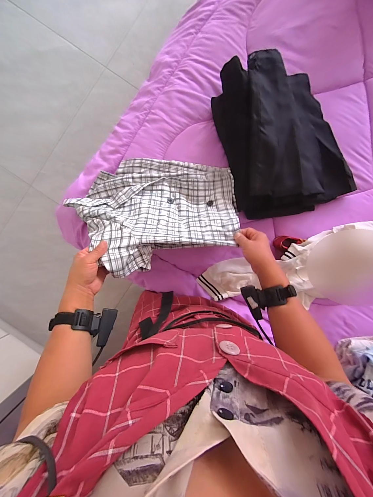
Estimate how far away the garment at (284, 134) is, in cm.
55.2
